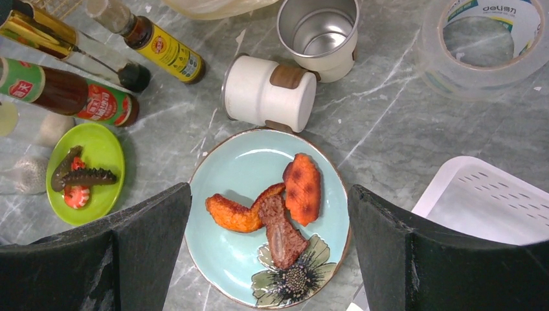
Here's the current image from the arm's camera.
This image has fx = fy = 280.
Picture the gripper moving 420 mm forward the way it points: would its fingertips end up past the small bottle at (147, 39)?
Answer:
Yes
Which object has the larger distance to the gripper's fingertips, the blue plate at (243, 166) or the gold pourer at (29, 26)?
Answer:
The gold pourer
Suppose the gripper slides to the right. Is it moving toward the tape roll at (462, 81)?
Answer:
Yes
